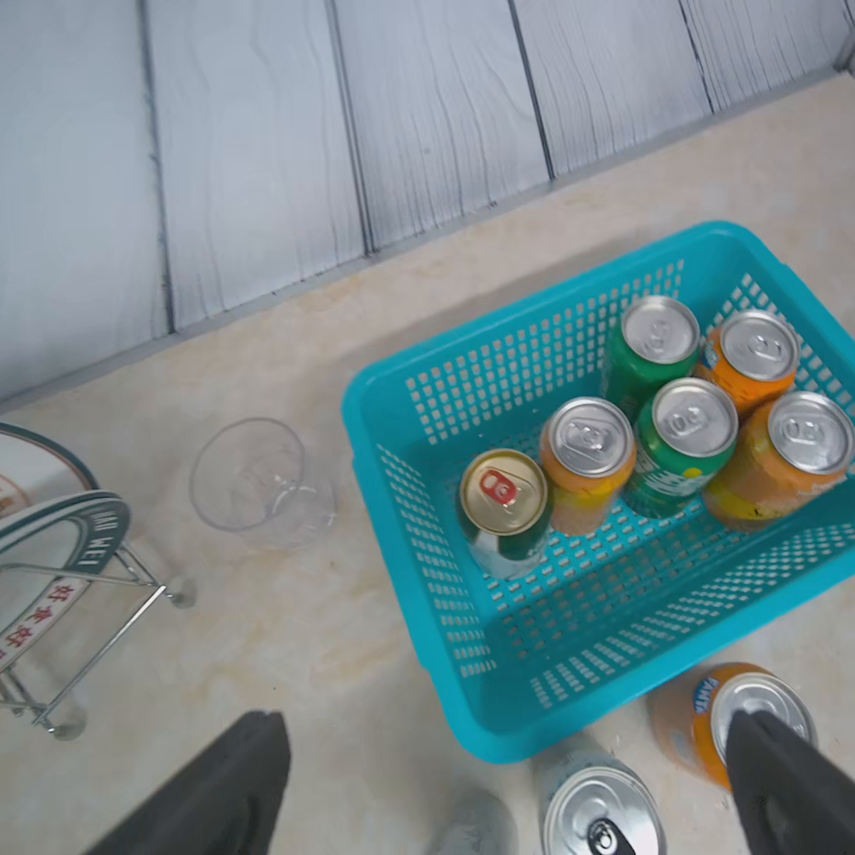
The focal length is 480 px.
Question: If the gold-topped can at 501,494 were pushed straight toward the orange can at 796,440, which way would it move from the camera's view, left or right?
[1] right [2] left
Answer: [1]

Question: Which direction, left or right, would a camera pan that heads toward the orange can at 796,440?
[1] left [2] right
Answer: [2]

